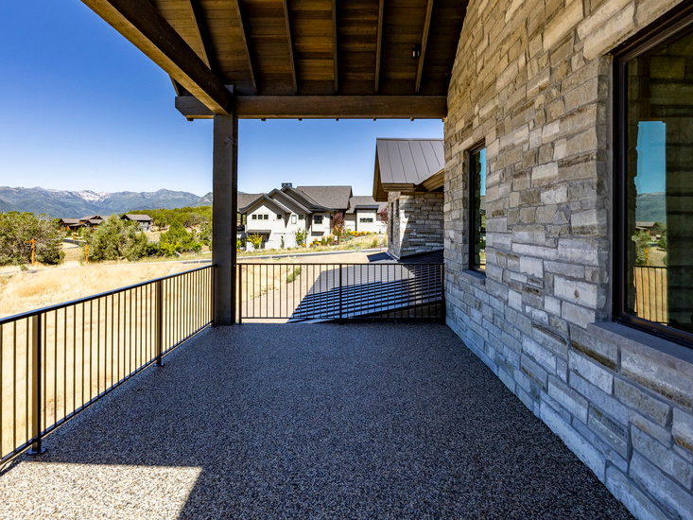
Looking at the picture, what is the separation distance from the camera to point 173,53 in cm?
356

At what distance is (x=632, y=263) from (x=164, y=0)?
17.7ft

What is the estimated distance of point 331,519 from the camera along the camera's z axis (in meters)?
1.97

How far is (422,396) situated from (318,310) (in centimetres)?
325

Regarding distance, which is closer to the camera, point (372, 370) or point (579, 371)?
point (579, 371)

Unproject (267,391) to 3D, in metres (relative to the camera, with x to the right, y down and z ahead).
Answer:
(-0.70, 1.14, 3.45)

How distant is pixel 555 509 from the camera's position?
6.83 feet

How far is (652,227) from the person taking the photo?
2.12 metres

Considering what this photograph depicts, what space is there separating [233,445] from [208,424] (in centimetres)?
39

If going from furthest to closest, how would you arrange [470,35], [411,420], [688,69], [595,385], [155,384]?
[470,35] → [155,384] → [411,420] → [595,385] → [688,69]

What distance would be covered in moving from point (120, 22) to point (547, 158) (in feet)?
11.1

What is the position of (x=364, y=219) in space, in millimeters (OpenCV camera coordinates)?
(1850, -4428, 41590)

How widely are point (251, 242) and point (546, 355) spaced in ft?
89.1

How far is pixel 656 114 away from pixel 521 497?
7.04 ft

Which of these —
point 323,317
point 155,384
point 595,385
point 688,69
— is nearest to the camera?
point 688,69

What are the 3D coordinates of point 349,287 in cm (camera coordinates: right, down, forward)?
(4, 52, 765)

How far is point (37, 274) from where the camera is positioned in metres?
18.1

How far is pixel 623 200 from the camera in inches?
88.4

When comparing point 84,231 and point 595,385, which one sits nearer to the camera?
point 595,385

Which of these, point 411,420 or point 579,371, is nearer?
point 579,371

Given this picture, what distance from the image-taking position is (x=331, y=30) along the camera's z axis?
15.6ft

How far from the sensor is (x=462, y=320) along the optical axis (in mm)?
4961

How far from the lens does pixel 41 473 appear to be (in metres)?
2.29
